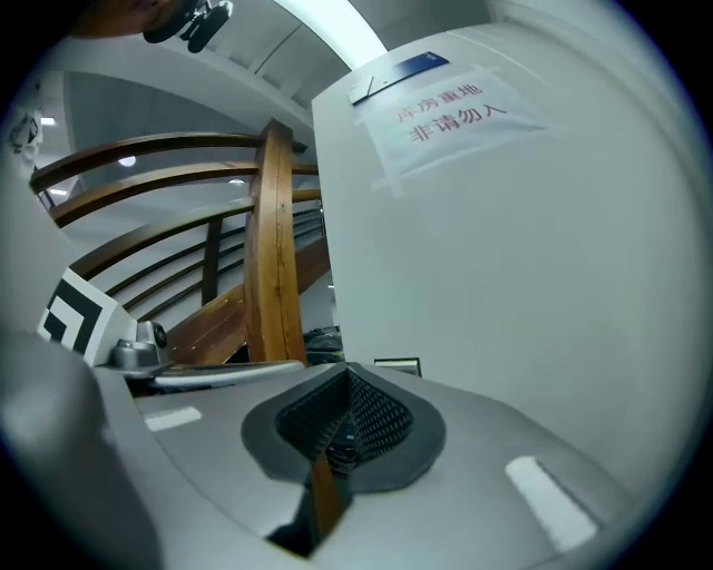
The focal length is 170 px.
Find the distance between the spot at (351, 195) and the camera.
Around 30.4 cm.
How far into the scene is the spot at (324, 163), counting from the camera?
Around 35.2 cm.
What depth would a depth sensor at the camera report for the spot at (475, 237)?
Around 19.4 cm.
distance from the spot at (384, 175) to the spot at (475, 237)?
Around 18.6 cm.
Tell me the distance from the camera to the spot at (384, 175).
Around 26.9 cm.
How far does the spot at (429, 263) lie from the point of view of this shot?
Around 22.5 cm.
